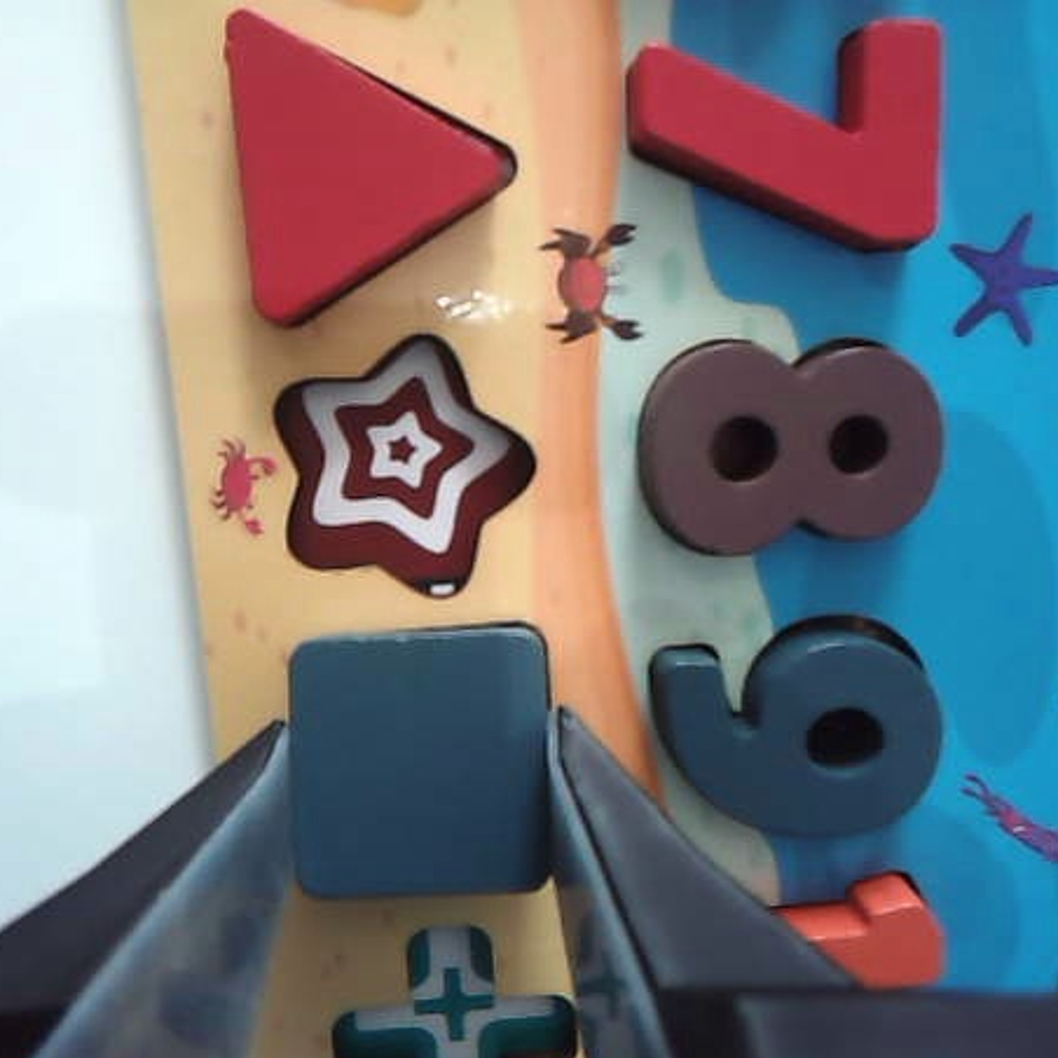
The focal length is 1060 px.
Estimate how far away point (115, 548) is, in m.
0.14
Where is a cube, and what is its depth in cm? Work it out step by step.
Pixel: (417, 761)
Opposite edges: (417, 631), (421, 896)
Size in the image = √((421 − 417)² + (896 − 631)²) = 265 px
Actual size ≈ 3.2 cm
Distance = focal length × actual size ÷ size in the image = 1060 × 3.2 ÷ 265 = 12.8 cm
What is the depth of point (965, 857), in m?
0.15
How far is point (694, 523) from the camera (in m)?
0.13
